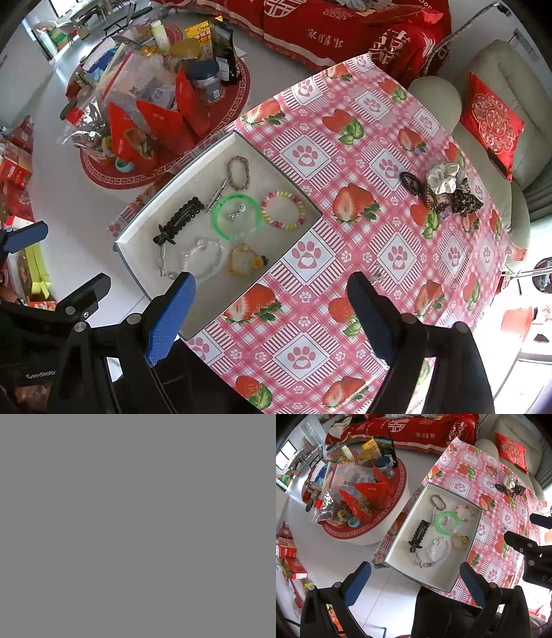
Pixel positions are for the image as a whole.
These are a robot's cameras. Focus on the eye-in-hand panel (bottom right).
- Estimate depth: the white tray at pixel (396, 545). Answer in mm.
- Approx. 324 millimetres.
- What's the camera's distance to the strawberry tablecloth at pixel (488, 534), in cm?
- Approx. 32.1 centimetres.
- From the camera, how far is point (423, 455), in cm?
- Approx. 110.2 centimetres.
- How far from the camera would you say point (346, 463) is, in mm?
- Approx. 486 millimetres.
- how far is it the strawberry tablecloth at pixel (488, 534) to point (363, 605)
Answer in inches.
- Approx. 44.7 inches.
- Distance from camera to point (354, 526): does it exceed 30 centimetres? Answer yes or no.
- Yes.
